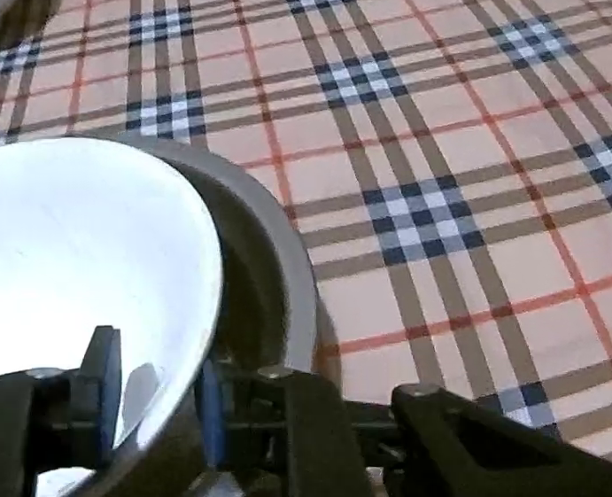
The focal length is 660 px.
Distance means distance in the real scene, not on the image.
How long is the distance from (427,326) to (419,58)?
0.528 ft

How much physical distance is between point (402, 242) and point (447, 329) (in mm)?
41

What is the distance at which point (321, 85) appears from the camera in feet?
1.054

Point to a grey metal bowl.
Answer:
[271,248]

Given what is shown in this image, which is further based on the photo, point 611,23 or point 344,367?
point 611,23

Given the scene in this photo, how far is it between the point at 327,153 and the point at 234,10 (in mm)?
153

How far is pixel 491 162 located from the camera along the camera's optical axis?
27.4 centimetres

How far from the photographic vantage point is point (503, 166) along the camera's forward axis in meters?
0.271

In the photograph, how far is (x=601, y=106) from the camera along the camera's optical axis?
287 mm

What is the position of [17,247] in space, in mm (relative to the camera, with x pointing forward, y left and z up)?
(192, 89, -1)

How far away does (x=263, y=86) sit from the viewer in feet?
1.068

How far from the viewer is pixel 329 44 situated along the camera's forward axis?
1.137ft

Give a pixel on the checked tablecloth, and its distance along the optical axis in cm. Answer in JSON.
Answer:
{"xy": [501, 115], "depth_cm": 29.2}

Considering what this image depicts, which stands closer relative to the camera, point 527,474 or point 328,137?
point 527,474

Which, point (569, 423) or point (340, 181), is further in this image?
point (340, 181)

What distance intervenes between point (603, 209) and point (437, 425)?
0.198 metres

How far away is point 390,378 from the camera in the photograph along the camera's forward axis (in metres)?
0.213

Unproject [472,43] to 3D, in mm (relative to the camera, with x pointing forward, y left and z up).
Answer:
(330, -91, 104)

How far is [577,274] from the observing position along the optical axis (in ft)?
0.761
